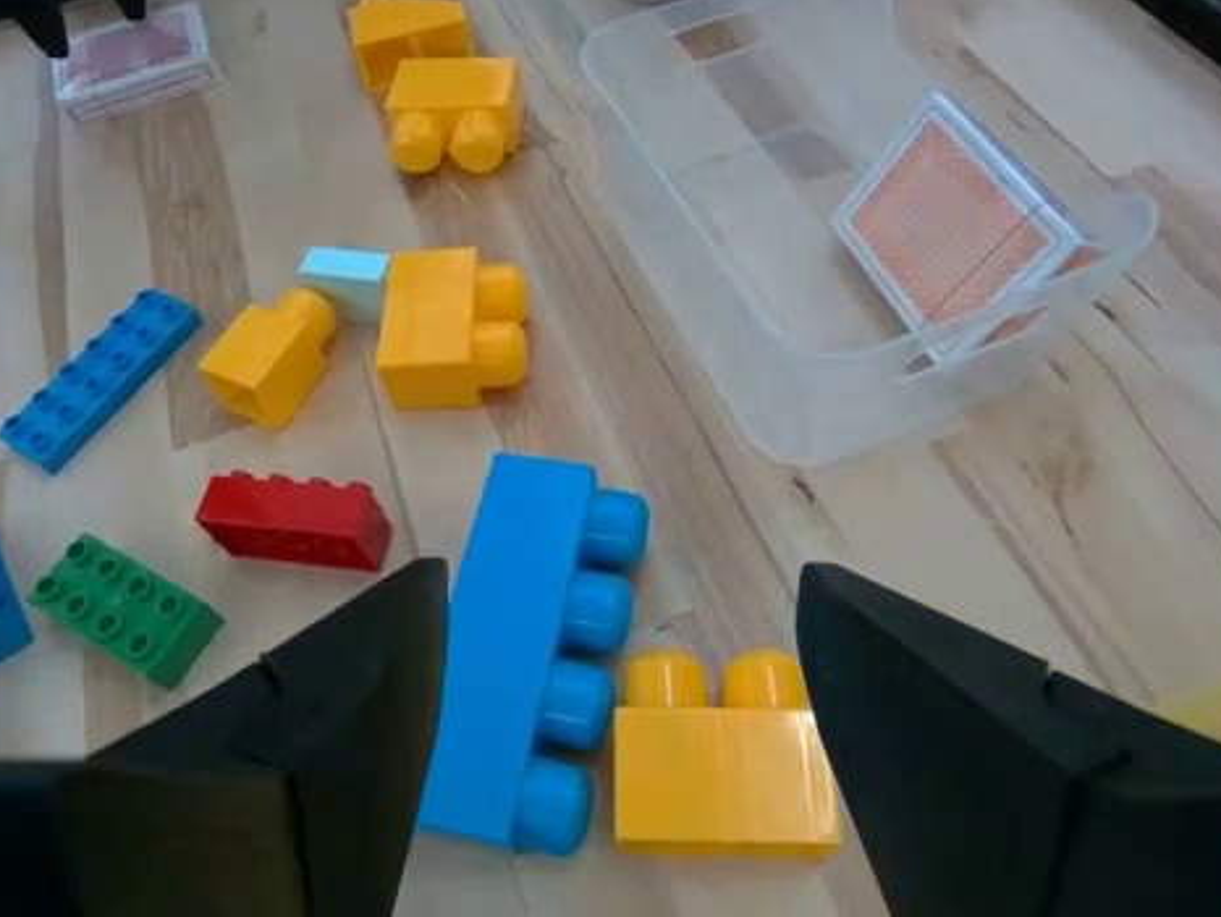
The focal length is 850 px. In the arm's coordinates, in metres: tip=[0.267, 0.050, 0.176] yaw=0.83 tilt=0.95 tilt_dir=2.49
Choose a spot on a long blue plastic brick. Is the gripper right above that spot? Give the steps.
Long blue plastic brick: at (82, 396)
Where the gripper would land: (649, 822)
Gap right in the image ≈ -0.236 m
Gap up in the image ≈ 0.180 m
Image right, in the arm's axes = (cos(yaw), sin(yaw)) = (cos(0.83), sin(0.83)) = (0.675, 0.738)
Image up, in the arm's axes = (-sin(yaw), cos(yaw)) = (-0.738, 0.675)
Move = gap right * image right + gap up * image up = -0.236 * (0.675, 0.738) + 0.180 * (-0.738, 0.675) = (-0.292, -0.053) m
Target = tip + move = (0.267, 0.050) + (-0.292, -0.053) = (-0.025, -0.003) m
Distance to move = sqrt((-0.292)^2 + (-0.053)^2) = 0.297 m
Lined up (within 0.02 m)? 0.297 >= 0.02, so no
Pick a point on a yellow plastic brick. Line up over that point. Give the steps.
Yellow plastic brick: at (721, 768)
Where the gripper would land: (649, 822)
Gap right in the image ≈ 0.023 m
Gap up in the image ≈ 0.014 m
Image right, in the arm's axes = (cos(yaw), sin(yaw)) = (cos(0.83), sin(0.83)) = (0.675, 0.738)
Image up, in the arm's axes = (-sin(yaw), cos(yaw)) = (-0.738, 0.675)
Move = gap right * image right + gap up * image up = 0.023 * (0.675, 0.738) + 0.014 * (-0.738, 0.675) = (0.005, 0.026) m
Target = tip + move = (0.267, 0.050) + (0.005, 0.026) = (0.272, 0.076) m
Distance to move = sqrt(0.005^2 + 0.026^2) = 0.026 m
Lined up before moving (within 0.02 m)? 0.026 >= 0.02, so no
